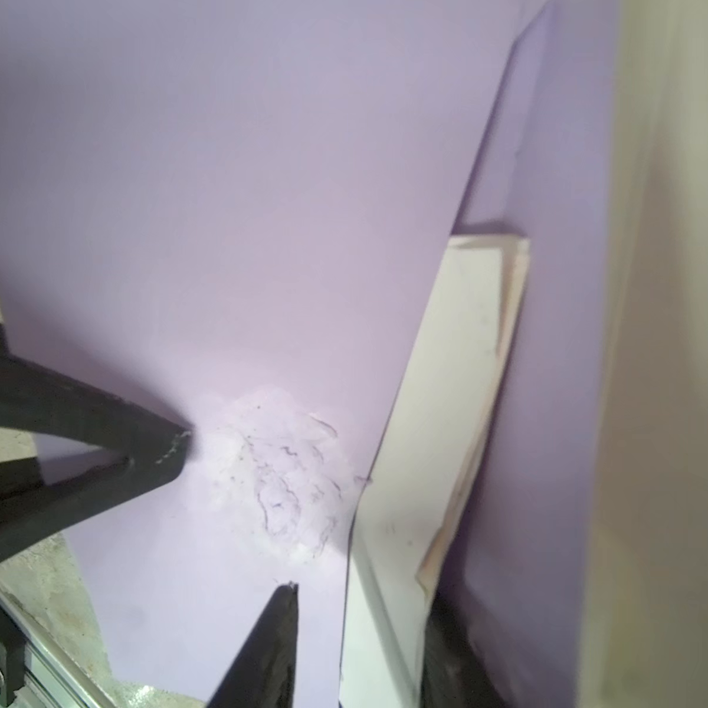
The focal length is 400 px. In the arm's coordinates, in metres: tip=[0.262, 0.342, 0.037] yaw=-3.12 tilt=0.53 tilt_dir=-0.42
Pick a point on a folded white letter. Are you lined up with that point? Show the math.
Folded white letter: pixel (463, 367)
Going straight down, the gripper lands at: (368, 567)
Gap right in the picture ≈ 0.021 m
Gap up in the picture ≈ 0.055 m
Picture right, in the arm's axes = (cos(yaw), sin(yaw)) = (cos(-3.12), sin(-3.12)) = (-1.000, -0.022)
Picture up, in the arm's axes = (-sin(yaw), cos(yaw)) = (0.022, -1.000)
Move = gap right × picture right + gap up × picture up = 0.021 × (-1.000, -0.022) + 0.055 × (0.022, -1.000) = (-0.020, -0.055) m
New position = tip + move = (0.262, 0.342) + (-0.020, -0.055) = (0.242, 0.287) m
Distance to move = √((-0.020)² + (-0.055)²) = 0.059 m
Lined up (within 0.02 m)? 0.059 ≥ 0.02, so no
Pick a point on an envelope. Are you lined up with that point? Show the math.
Envelope: pixel (230, 214)
Going straight down, the gripper lands at: (368, 567)
Gap right in the picture ≈ -0.036 m
Gap up in the picture ≈ 0.086 m
Picture right, in the arm's axes = (cos(yaw), sin(yaw)) = (cos(-3.12), sin(-3.12)) = (-1.000, -0.022)
Picture up, in the arm's axes = (-sin(yaw), cos(yaw)) = (0.022, -1.000)
Move = gap right × picture right + gap up × picture up = -0.036 × (-1.000, -0.022) + 0.086 × (0.022, -1.000) = (0.038, -0.085) m
New position = tip + move = (0.262, 0.342) + (0.038, -0.085) = (0.300, 0.257) m
Distance to move = √(0.038² + (-0.085)²) = 0.093 m
Lined up (within 0.02 m)? 0.093 ≥ 0.02, so no
